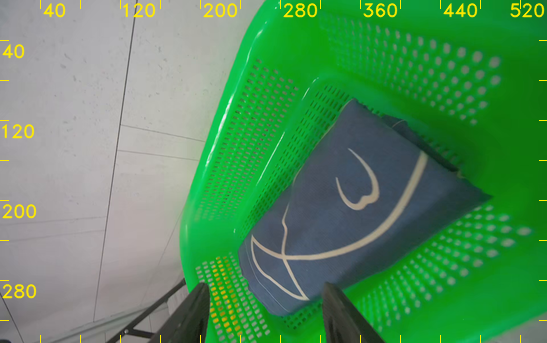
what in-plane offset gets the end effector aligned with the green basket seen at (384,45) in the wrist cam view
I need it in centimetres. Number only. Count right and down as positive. [+8.7, -10.7]
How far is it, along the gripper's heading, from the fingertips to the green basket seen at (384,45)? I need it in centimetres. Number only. 10.7
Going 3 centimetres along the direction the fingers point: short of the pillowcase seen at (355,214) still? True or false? True
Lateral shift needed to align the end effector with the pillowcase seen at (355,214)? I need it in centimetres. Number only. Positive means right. +7.5
